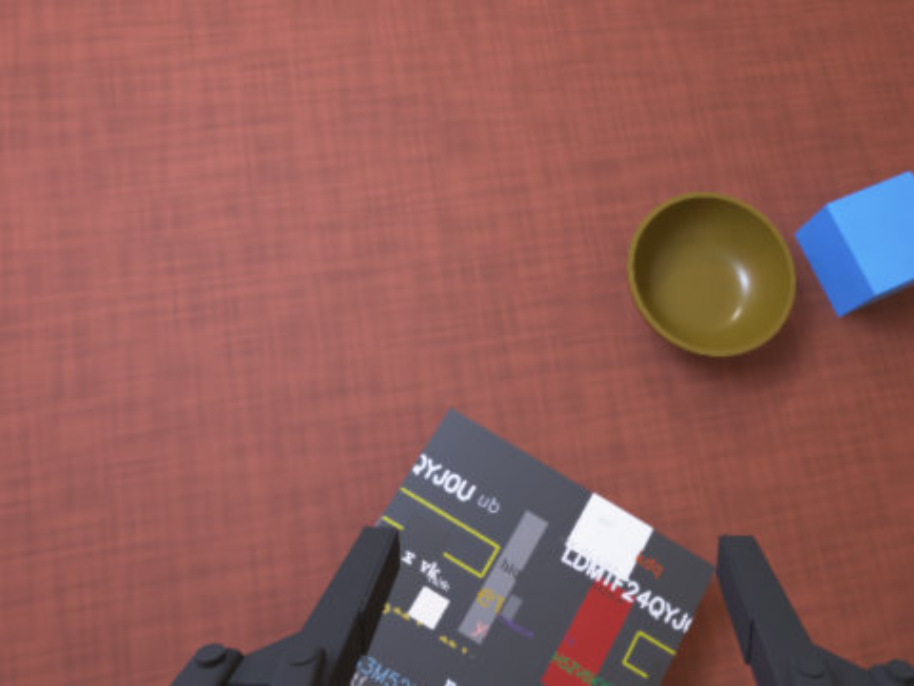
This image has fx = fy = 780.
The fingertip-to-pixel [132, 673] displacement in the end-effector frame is 0.192 meters to the left, 0.143 meters down and 0.136 meters forward.
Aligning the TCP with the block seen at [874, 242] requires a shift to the right.
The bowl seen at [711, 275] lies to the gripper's right.
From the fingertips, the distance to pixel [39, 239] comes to 0.353 meters.
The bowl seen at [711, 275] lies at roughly 0.432 meters from the camera.
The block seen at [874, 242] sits 0.410 meters from the camera.
